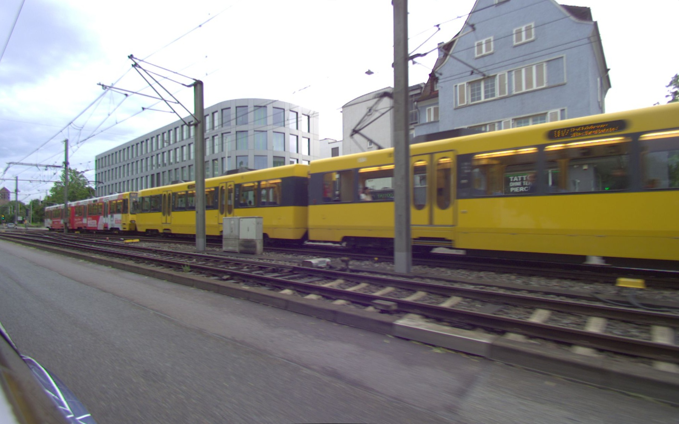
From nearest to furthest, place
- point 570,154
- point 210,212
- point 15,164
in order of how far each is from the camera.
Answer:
point 570,154 < point 210,212 < point 15,164

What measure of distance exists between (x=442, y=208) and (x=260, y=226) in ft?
22.4

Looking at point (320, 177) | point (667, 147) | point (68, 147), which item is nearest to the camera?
point (667, 147)

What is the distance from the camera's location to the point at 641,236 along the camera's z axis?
6.95 m

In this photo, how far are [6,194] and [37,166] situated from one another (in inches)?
1772

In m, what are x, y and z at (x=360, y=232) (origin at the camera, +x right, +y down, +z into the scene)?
(0.86, 0.70, 11.71)

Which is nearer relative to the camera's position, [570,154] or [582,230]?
[582,230]

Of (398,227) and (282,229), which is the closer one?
(398,227)

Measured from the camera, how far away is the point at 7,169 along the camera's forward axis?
3754 centimetres

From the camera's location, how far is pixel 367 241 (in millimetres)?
12514

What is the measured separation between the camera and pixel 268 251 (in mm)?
14691

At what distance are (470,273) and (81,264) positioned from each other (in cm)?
1213

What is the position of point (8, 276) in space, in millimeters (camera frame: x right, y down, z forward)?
(-8790, 1718, 9519)

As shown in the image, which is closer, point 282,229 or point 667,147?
point 667,147

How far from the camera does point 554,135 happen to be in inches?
315

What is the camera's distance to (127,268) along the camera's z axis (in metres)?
9.94

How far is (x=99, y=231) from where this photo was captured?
33.3m

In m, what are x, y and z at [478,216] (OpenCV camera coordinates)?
(3.70, 0.13, 9.06)

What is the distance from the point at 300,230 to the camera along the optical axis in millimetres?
13748

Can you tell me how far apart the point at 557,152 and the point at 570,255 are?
3.41 metres

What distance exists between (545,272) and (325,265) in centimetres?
551

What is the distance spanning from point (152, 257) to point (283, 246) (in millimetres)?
5110

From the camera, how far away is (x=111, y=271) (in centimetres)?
994
